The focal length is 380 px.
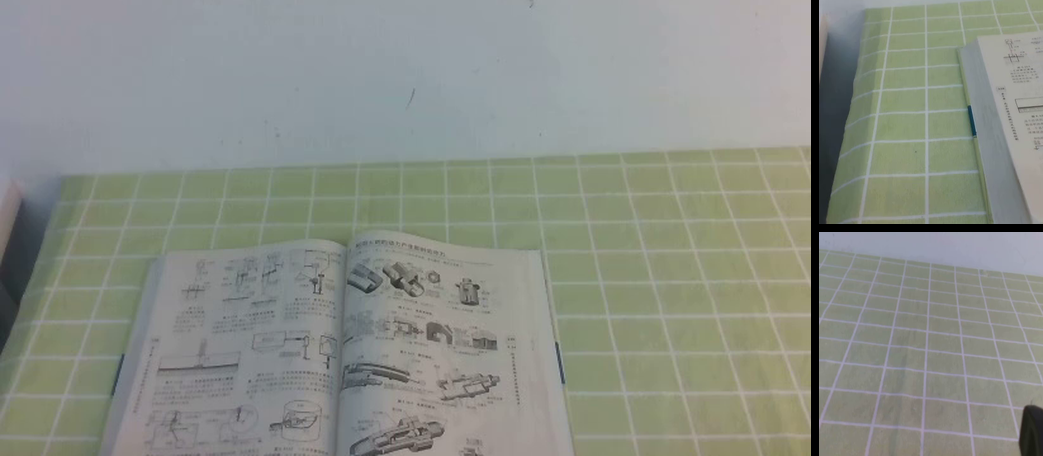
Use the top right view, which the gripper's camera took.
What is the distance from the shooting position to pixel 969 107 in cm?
39.5

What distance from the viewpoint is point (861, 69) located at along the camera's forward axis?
0.47 meters

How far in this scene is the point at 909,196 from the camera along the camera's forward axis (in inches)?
12.50

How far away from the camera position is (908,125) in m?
0.39

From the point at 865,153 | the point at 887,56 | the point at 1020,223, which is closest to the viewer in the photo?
the point at 1020,223

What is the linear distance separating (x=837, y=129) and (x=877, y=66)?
0.31m

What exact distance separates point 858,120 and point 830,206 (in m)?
0.10

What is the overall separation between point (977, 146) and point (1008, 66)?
4.66 inches

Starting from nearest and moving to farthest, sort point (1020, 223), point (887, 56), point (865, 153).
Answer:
point (1020, 223)
point (865, 153)
point (887, 56)

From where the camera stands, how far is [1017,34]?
47.5 cm

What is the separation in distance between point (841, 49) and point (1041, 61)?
1.115 ft

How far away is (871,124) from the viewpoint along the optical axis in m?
0.39

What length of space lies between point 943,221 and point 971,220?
0.071ft

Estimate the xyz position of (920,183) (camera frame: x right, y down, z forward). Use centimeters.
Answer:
(-0.9, 6.1, 32.7)

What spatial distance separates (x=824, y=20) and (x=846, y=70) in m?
0.10

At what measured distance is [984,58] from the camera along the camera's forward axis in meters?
0.44

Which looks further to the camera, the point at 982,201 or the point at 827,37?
the point at 827,37

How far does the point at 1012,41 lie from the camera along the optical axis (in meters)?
0.46

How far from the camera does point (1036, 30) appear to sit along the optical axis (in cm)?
51.3

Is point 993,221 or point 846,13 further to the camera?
point 846,13

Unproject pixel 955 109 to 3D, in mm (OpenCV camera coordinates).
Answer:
(26, -2, 397)

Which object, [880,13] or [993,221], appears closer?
[993,221]

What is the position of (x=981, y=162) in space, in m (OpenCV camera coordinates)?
(0.044, 0.044, 0.333)
